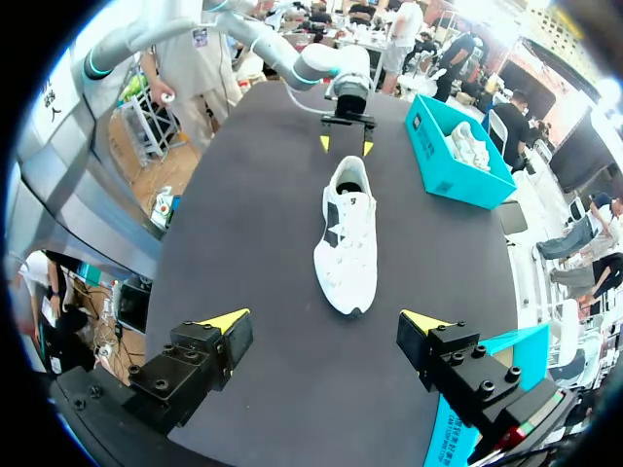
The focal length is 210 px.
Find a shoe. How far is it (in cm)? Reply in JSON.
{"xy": [345, 255], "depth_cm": 33.1}
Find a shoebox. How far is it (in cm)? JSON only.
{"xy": [449, 177], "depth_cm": 44.2}
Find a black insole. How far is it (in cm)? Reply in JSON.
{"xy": [348, 185], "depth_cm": 40.8}
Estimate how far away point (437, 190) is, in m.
0.493
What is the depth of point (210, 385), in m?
0.055
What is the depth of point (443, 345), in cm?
6.2
